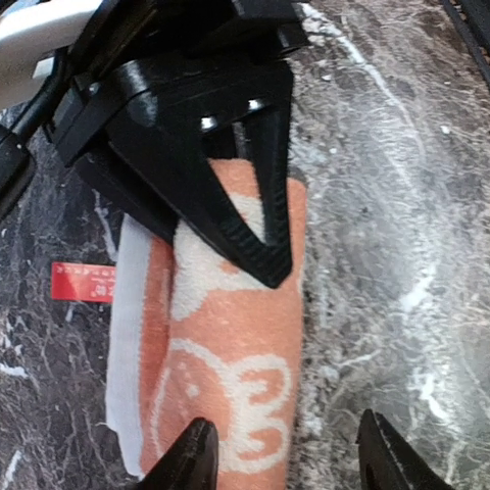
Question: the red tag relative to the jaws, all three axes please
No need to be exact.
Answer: 11 cm to the left, then 0 cm up, then 8 cm forward.

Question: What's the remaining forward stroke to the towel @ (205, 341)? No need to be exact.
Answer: 2 cm.

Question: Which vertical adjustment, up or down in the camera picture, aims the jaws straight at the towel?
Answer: Up.

